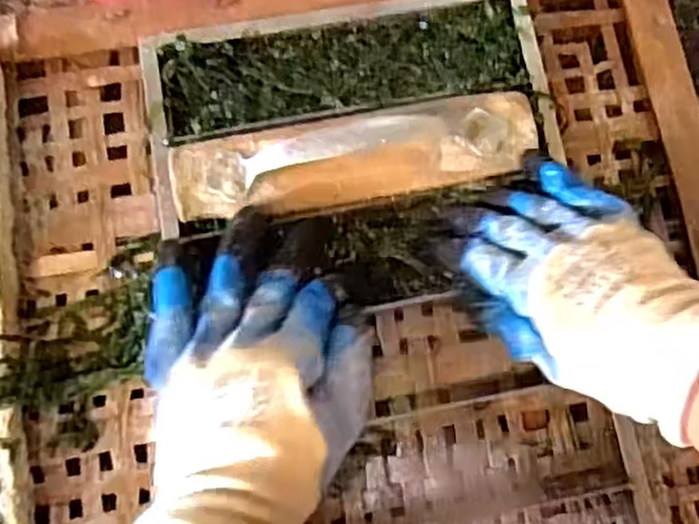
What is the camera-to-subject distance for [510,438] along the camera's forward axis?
17.01 inches

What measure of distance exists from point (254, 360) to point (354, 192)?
0.418 feet

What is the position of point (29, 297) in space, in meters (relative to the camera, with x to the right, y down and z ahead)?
(-0.190, 0.021, 0.486)

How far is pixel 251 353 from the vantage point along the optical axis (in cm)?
37.4

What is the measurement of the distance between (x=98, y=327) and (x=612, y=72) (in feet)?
1.219

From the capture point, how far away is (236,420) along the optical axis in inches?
14.26

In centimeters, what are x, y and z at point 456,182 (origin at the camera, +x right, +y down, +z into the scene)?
(6.7, -4.9, 44.8)

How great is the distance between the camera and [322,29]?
48.8 centimetres

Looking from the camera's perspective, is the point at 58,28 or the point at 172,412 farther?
the point at 58,28

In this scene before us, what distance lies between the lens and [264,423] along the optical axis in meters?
0.361

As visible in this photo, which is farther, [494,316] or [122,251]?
[122,251]

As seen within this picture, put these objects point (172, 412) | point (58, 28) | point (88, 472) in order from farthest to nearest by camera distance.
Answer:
1. point (58, 28)
2. point (88, 472)
3. point (172, 412)

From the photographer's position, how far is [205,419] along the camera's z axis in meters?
0.367

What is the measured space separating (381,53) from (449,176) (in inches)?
3.91

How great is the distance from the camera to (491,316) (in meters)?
0.402

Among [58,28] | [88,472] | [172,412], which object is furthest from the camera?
[58,28]

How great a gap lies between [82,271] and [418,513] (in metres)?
0.251

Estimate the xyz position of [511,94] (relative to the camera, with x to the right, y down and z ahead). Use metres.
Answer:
(0.102, -0.105, 0.453)

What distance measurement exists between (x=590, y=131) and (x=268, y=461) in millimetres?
295

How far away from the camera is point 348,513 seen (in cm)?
43.2

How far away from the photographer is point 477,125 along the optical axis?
1.459 feet

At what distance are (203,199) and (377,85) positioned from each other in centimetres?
13.0
